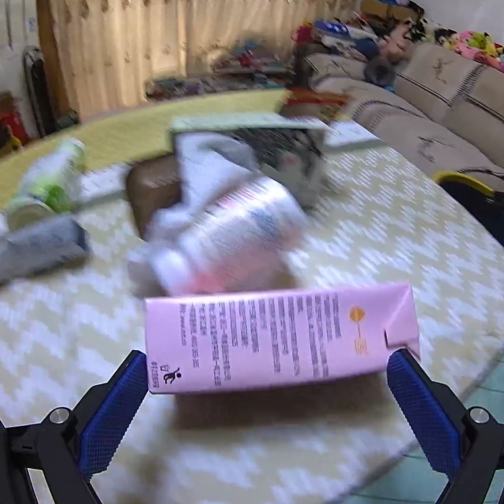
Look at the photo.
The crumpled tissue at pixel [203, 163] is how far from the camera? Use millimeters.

159 mm

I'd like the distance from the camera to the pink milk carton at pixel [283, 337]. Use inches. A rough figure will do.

4 in

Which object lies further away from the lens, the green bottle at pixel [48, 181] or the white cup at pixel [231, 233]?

the green bottle

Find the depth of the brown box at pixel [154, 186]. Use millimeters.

158 mm

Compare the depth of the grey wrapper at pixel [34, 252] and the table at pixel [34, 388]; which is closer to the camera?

the table

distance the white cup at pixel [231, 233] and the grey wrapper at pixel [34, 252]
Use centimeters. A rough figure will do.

16 cm

